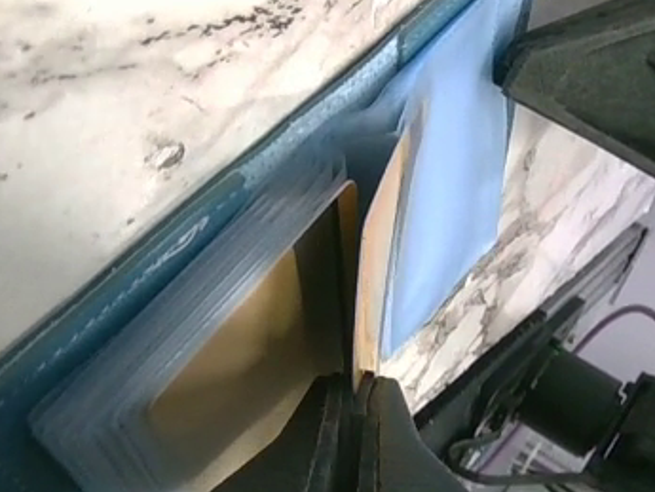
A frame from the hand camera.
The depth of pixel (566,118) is 18.3 cm.
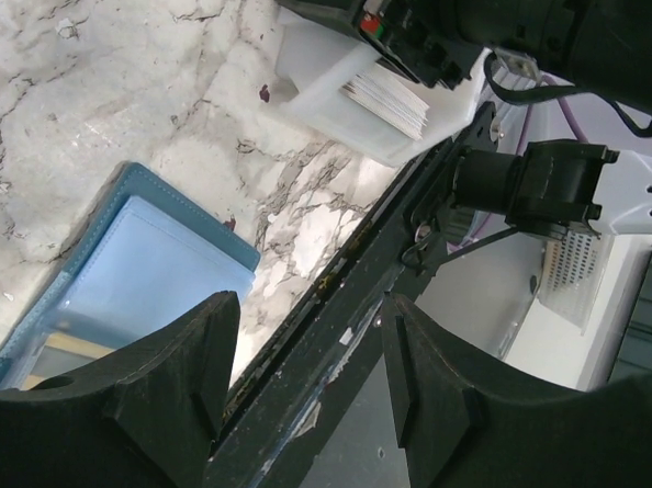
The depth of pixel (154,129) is 20.7 cm.
